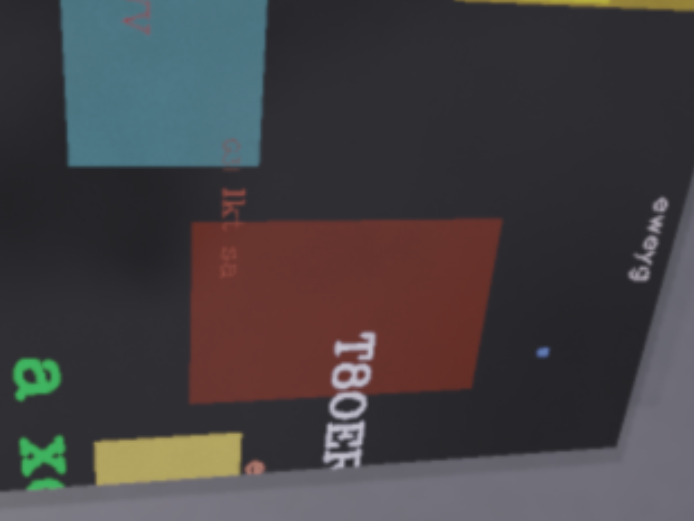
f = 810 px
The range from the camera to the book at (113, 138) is 0.149 meters.
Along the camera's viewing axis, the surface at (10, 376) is 0.157 meters out.
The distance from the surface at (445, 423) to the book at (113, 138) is 0.100 meters.
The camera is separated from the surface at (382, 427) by 0.188 meters.
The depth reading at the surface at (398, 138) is 0.166 meters.
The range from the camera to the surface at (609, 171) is 0.183 meters.
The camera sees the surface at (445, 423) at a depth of 0.193 meters.
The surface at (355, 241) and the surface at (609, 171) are 0.056 meters apart.
